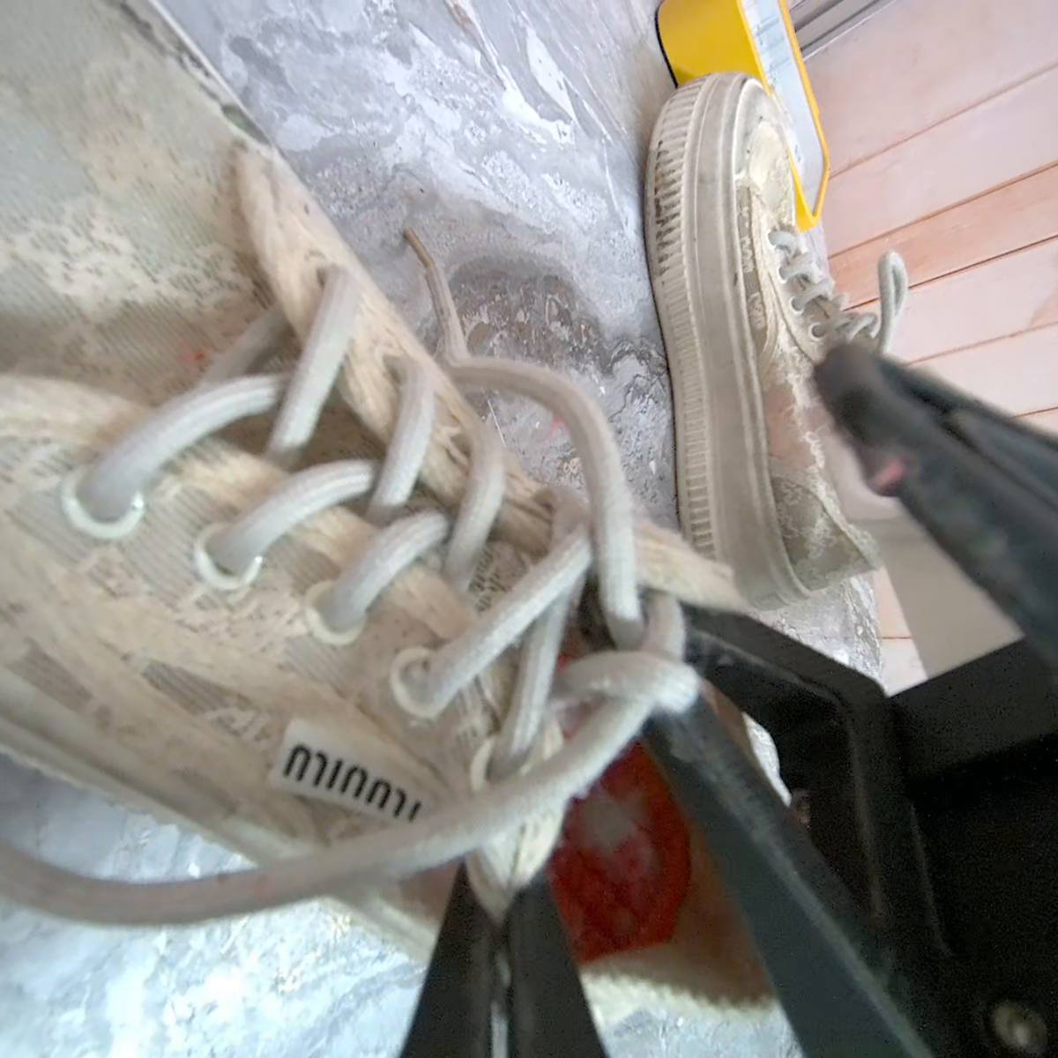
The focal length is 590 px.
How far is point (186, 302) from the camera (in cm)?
9.5
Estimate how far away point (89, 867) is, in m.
0.111
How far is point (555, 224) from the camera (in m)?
0.237
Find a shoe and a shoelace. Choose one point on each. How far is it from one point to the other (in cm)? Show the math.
Shoe: at (753, 317), depth ≈ 25.7 cm
Shoelace: at (800, 273), depth ≈ 26.8 cm
Gap in the image plane ≈ 3.4 cm
Depth gap = 26.8 - 25.7 = 1.1 cm
Distance = √(gap in the image plane² + depth gap²) = √(3.4² + 1.1²) = 3.6 cm
